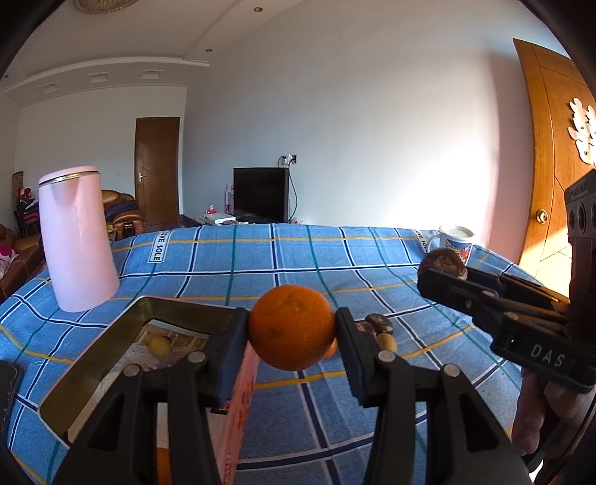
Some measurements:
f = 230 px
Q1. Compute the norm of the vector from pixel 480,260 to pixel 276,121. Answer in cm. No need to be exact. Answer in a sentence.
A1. The vector from pixel 480,260 to pixel 276,121 has a length of 189 cm.

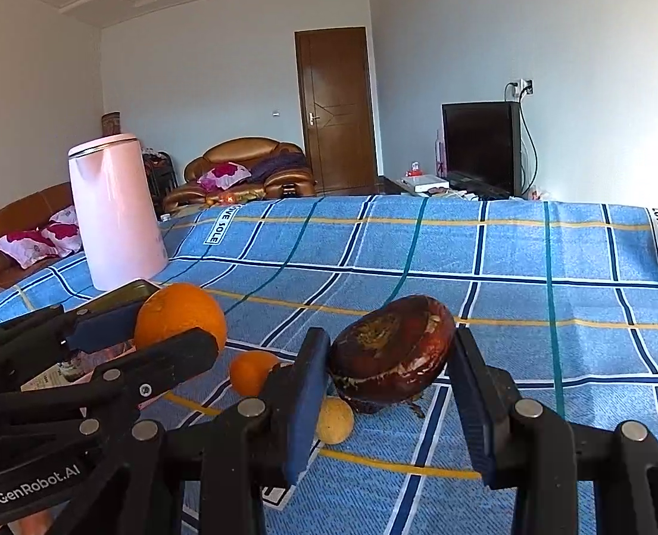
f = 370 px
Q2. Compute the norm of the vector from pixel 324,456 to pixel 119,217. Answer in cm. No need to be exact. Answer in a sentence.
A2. The vector from pixel 324,456 to pixel 119,217 has a length of 44 cm.

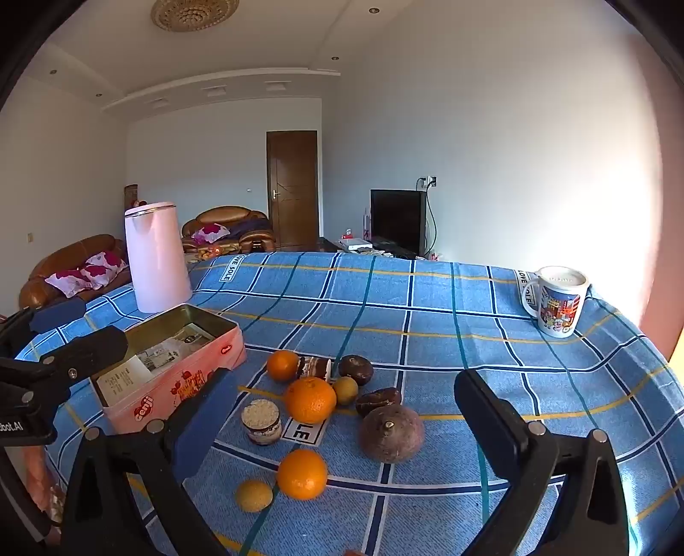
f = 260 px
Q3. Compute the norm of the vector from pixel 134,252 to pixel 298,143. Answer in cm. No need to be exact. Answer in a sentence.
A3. The vector from pixel 134,252 to pixel 298,143 has a length of 434 cm.

